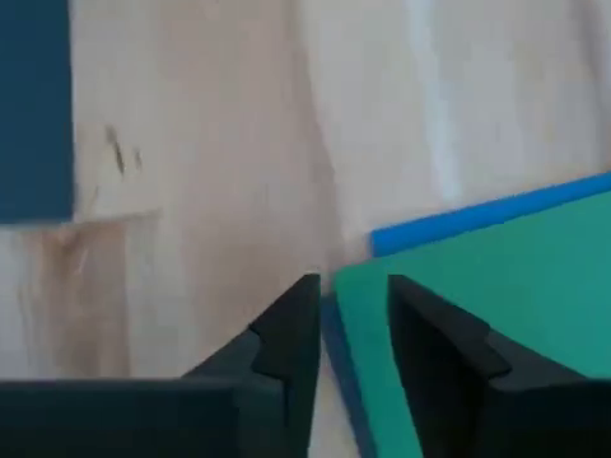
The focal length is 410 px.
Verify: the point at (400, 342) has smaller depth from the camera than the point at (154, 238).
(a) No (b) Yes
Answer: b
what is distance between the point at (253, 22) and the point at (253, 187)
(a) 10.8 cm (b) 5.7 cm (c) 20.7 cm
Answer: b
Which is further into the scene, the point at (253, 187) or the point at (455, 346)?
(a) the point at (253, 187) (b) the point at (455, 346)
Answer: a
